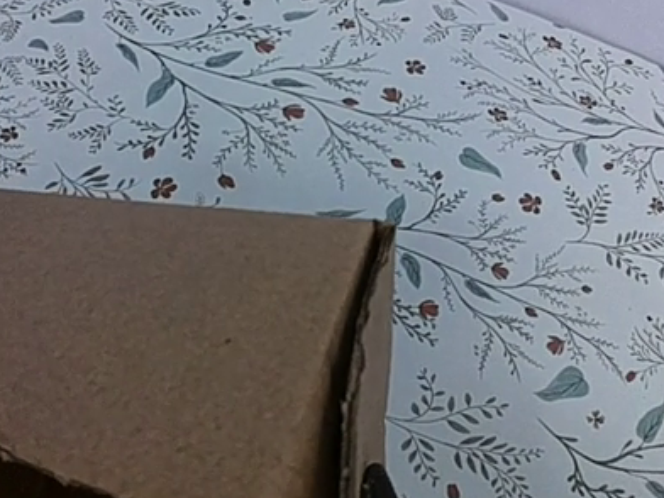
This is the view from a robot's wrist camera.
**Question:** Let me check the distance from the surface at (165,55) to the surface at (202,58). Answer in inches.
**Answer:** 1.2 inches.

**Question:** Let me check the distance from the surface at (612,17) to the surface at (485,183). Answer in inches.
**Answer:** 9.9 inches.

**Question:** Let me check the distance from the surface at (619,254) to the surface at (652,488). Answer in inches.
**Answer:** 6.1 inches.

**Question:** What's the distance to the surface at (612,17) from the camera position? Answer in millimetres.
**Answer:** 465 millimetres.

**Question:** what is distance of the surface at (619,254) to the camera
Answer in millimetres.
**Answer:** 351 millimetres.

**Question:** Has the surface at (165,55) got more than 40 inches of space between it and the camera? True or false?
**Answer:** False.

